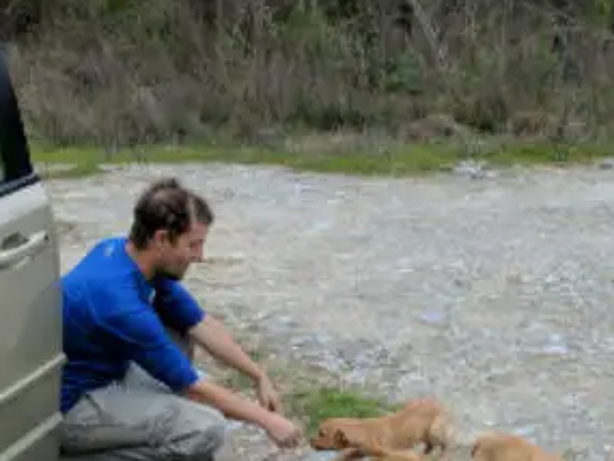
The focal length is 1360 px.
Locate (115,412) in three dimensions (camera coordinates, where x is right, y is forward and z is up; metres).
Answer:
(-0.53, 3.81, -0.50)

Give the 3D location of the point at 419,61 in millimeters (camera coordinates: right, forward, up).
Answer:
(1007, 12208, 1520)

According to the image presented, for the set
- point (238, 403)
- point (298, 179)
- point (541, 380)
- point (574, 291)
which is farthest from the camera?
point (298, 179)

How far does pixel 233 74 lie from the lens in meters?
12.4

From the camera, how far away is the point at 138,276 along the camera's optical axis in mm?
3780

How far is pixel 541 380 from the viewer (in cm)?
515

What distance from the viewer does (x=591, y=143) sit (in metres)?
10.7

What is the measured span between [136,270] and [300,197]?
4.97m

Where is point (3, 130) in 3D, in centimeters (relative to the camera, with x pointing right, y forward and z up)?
(-72, 327, 24)

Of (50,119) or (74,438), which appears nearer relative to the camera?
(74,438)

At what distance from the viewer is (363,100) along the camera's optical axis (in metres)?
11.9

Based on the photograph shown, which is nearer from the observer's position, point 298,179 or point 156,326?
point 156,326

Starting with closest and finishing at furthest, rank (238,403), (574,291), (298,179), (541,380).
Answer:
(238,403) → (541,380) → (574,291) → (298,179)

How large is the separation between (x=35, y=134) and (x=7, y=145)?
838 cm

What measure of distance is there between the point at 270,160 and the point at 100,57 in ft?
12.6

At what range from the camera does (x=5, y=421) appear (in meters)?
3.15

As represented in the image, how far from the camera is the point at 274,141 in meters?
11.3

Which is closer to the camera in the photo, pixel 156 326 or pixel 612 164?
pixel 156 326

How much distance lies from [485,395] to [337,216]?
323 cm

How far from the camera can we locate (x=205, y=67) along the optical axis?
12.8 metres

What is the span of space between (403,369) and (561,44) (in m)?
7.80

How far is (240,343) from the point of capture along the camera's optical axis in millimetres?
5624

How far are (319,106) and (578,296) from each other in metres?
5.97
